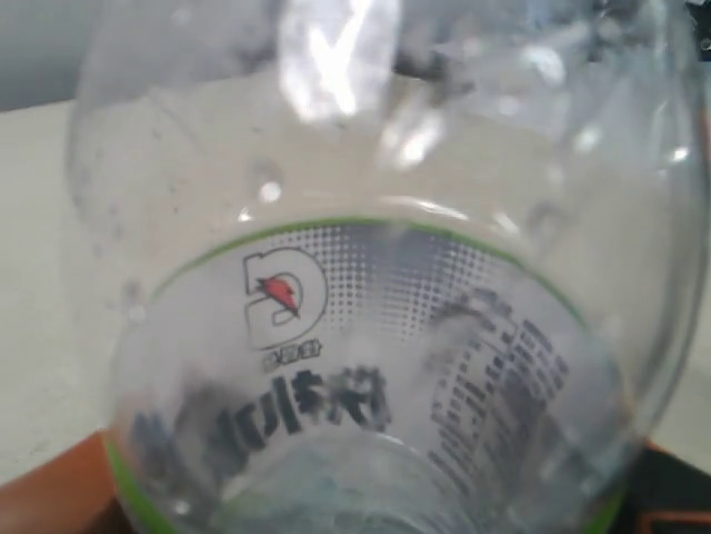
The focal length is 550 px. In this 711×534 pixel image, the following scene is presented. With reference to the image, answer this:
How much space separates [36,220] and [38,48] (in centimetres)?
27.0

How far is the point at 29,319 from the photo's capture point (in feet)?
0.98

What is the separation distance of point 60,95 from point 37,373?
42.9 centimetres

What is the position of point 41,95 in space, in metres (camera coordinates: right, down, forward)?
(-0.328, -0.154, 0.581)

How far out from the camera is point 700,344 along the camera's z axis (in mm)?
385

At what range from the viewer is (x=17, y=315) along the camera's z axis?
301 mm

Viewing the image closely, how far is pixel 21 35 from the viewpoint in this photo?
537mm

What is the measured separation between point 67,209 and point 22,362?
0.15 metres

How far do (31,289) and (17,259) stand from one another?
1.37 inches

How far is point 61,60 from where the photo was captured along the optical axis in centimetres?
58.1

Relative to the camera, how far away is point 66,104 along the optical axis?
55.8 centimetres

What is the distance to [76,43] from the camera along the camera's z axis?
1.917ft

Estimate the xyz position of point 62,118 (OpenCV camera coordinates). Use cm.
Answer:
(-27.9, -11.9, 53.1)

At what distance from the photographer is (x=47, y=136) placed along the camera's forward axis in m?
0.49

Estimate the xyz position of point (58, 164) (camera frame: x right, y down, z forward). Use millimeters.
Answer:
(-243, -64, 454)

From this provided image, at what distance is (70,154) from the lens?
46.2 centimetres

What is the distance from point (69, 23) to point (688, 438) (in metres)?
0.64
